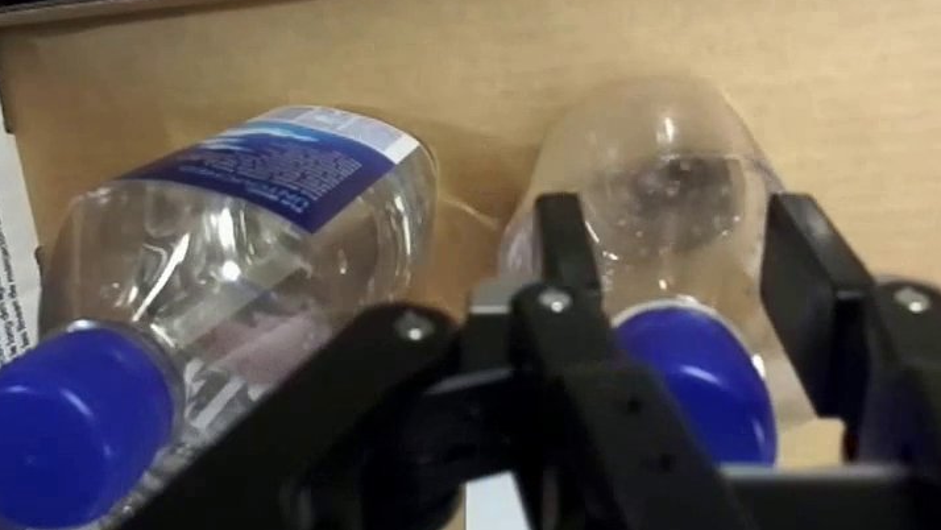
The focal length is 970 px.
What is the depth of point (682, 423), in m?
0.096
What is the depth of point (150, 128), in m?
0.340
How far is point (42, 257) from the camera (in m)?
0.352
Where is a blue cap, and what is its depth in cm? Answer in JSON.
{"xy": [63, 431], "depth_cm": 15.9}
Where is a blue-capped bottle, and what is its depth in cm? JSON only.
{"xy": [222, 253], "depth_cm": 20.0}
